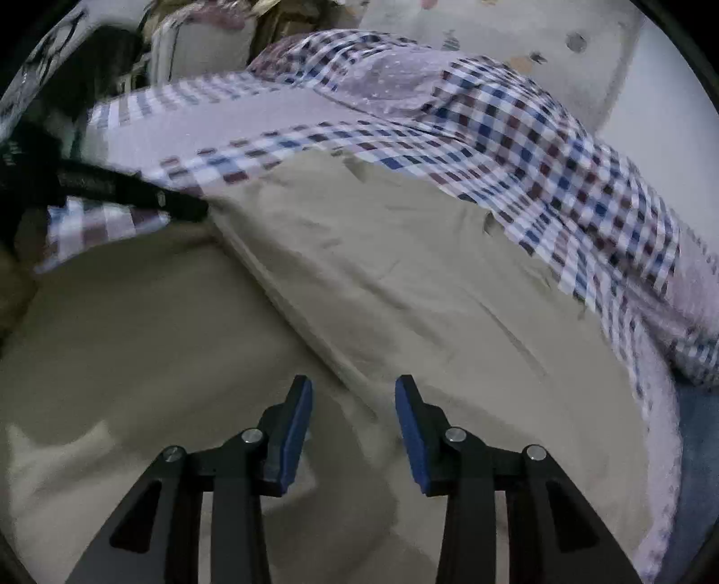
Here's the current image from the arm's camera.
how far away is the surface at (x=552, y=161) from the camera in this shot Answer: About 38 cm.
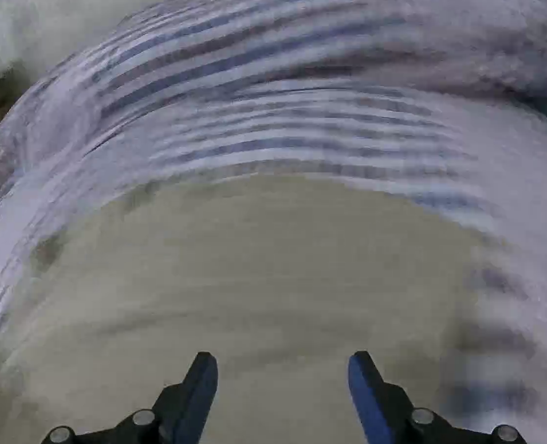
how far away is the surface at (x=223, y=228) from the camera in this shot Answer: About 32 cm.
